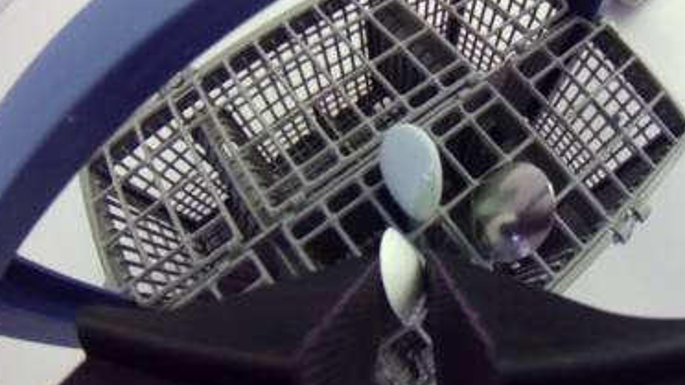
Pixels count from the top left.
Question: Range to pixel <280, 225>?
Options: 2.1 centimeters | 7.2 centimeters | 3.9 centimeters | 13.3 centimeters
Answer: 13.3 centimeters

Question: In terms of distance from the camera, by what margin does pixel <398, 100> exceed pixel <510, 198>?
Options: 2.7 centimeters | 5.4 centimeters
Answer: 2.7 centimeters

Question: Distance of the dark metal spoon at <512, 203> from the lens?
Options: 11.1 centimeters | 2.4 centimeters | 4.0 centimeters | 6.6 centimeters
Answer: 11.1 centimeters

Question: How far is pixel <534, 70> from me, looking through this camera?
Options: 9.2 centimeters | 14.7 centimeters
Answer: 14.7 centimeters

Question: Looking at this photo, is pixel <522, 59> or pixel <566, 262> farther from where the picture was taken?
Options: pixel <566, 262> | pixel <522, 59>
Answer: pixel <522, 59>

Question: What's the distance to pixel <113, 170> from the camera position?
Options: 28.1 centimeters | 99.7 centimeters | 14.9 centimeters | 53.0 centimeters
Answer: 14.9 centimeters

